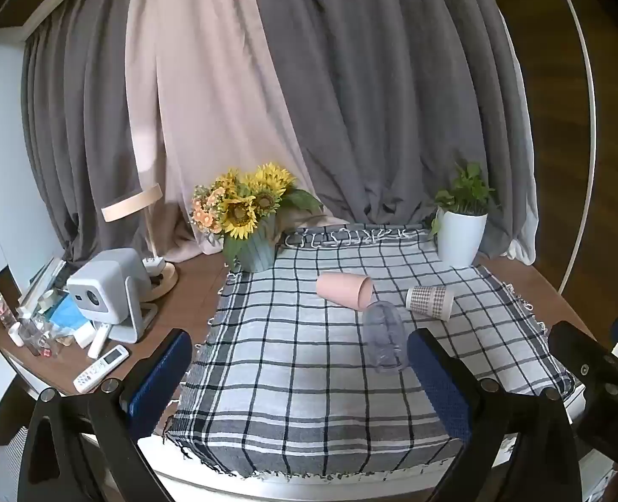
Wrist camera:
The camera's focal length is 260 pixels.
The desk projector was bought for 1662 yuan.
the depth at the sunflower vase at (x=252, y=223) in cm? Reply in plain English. Roughly 54.3 centimetres from the viewpoint.
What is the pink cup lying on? The pink cup is lying on a checked cloth.
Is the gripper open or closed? The gripper is open.
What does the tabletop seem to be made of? Brown wood or wood-look laminate.
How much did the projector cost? The projector cost 1662 yuan.
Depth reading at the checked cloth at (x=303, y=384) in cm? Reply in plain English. I'd say 38.3 centimetres.
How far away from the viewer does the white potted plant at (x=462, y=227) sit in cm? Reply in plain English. Maybe 56.2 centimetres.
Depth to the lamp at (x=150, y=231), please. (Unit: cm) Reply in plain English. The depth is 72.3 centimetres.
